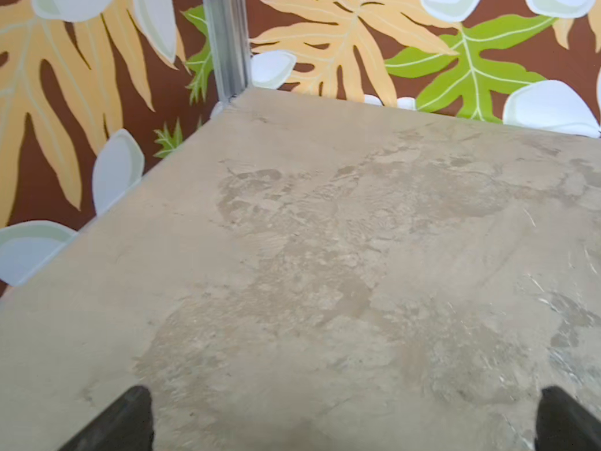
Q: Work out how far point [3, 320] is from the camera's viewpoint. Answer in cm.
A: ~26.3 cm
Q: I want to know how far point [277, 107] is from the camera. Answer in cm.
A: ~46.3 cm
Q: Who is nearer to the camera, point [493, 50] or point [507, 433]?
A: point [507, 433]
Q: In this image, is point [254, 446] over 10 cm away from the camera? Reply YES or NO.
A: YES
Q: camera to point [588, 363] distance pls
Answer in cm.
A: ~21.3 cm
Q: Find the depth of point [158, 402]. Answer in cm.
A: ~21.7 cm
